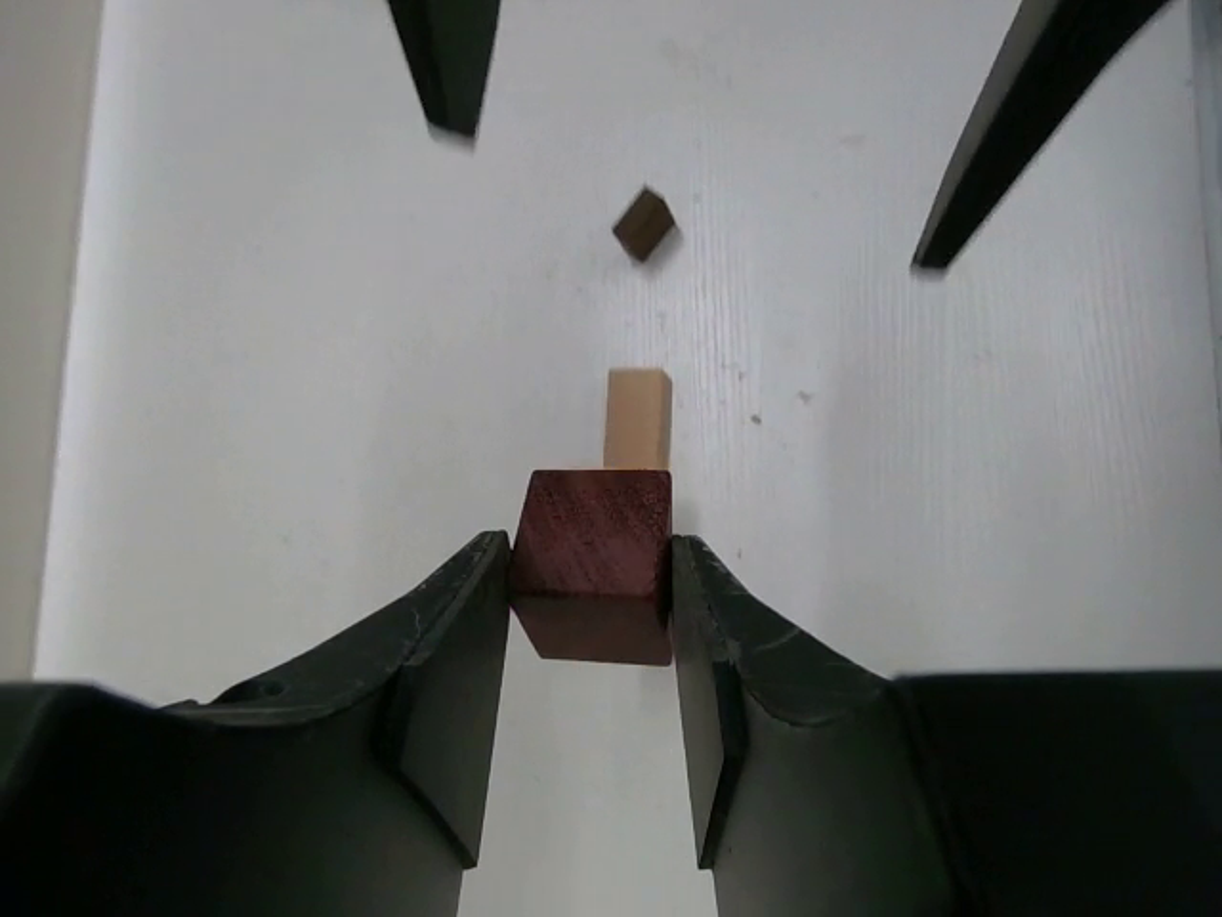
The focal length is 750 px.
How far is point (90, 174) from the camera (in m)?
0.540
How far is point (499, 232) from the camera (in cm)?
44.2
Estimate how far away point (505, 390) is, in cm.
43.0
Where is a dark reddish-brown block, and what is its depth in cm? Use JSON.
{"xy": [592, 549], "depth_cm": 14.0}
